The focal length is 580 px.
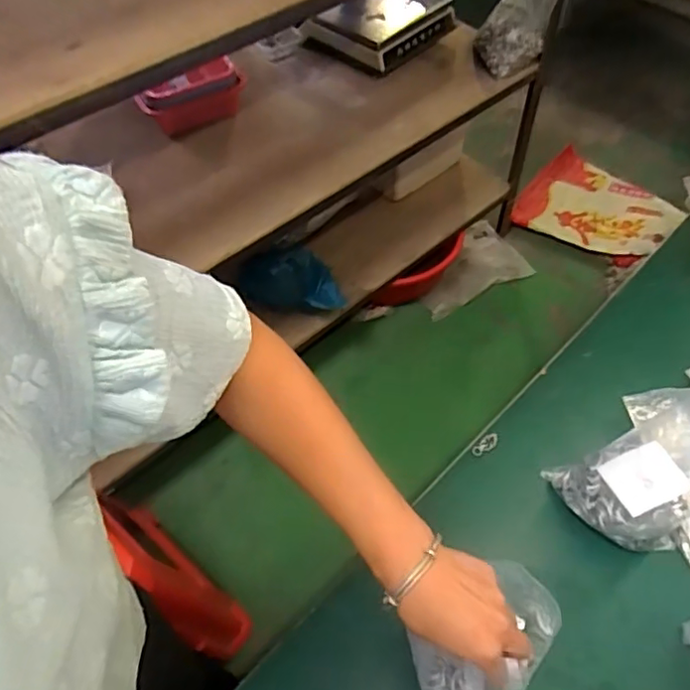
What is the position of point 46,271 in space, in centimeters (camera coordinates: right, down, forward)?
(-11.6, -2.9, 22.7)

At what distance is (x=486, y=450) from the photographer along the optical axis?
0.66 metres

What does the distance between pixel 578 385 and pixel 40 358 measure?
0.63 m

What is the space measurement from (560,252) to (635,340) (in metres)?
1.08

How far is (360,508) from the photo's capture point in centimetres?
41.5

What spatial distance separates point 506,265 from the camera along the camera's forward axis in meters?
1.72

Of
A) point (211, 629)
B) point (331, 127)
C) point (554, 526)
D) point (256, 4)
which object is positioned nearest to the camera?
point (554, 526)

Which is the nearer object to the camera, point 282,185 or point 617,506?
point 617,506

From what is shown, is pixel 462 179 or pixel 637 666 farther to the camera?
pixel 462 179

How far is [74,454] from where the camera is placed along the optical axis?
11.46 inches

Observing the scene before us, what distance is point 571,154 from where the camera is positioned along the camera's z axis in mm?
1975

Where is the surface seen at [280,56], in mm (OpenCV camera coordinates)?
(-159, -721, 1402)

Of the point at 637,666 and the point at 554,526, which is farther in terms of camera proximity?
the point at 554,526

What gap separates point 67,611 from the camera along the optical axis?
251 mm

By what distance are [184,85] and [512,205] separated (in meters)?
1.05

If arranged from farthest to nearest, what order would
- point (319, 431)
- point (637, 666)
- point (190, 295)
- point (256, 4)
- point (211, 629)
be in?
point (211, 629)
point (256, 4)
point (637, 666)
point (319, 431)
point (190, 295)

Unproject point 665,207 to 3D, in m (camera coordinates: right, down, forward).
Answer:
(0.998, -0.432, 1.748)

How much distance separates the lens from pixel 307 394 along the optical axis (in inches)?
16.61

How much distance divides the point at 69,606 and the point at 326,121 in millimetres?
1180

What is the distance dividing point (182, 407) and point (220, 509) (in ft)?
3.57

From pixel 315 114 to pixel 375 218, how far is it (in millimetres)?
357

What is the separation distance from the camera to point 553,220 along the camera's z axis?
5.983 feet

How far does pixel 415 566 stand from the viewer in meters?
0.41
